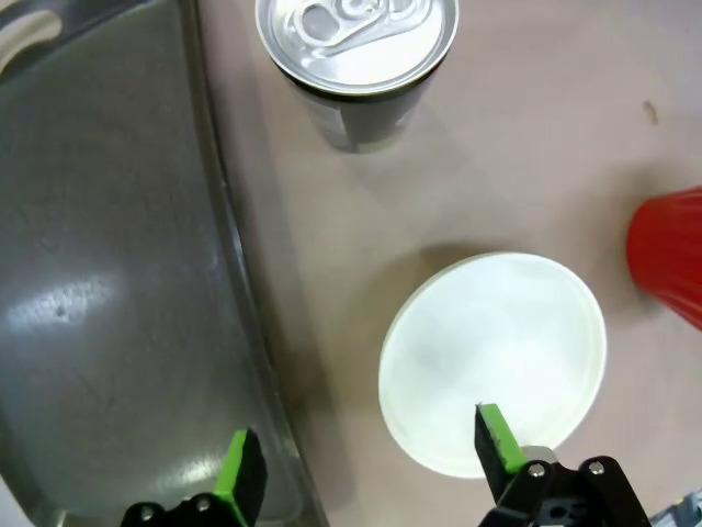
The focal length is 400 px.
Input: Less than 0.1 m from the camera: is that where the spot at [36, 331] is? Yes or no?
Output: No.
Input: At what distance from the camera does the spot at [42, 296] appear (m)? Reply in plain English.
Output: The depth of the spot at [42, 296] is 0.186 m.
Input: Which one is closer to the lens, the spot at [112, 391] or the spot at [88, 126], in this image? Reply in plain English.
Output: Of the spot at [112, 391] and the spot at [88, 126], nearest the camera position is the spot at [88, 126].
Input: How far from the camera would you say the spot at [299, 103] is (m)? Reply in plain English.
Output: From the lens, the spot at [299, 103] is about 0.183 m away.
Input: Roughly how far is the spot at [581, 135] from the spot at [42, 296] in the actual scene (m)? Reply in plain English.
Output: Taking depth into account, the spot at [581, 135] and the spot at [42, 296] are 0.335 m apart.
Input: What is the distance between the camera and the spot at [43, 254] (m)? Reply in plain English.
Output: In camera coordinates, the spot at [43, 254] has a depth of 0.180 m.
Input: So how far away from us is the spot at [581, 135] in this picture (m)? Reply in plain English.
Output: Looking through the camera, the spot at [581, 135] is about 0.201 m away.
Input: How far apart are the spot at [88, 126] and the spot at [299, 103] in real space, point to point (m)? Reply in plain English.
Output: Measured point to point, the spot at [88, 126] and the spot at [299, 103] are 0.114 m apart.
